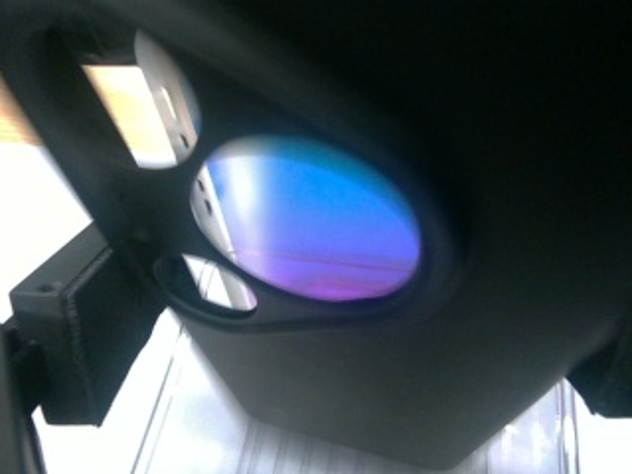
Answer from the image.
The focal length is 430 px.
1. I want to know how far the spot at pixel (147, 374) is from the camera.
190 millimeters.
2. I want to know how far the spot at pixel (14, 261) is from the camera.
233 millimeters.
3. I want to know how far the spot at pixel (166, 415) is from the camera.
180 millimeters.
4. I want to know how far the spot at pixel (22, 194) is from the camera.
258 millimeters.
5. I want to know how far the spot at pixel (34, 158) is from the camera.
271 millimeters.
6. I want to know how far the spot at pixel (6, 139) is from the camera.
318 millimeters.
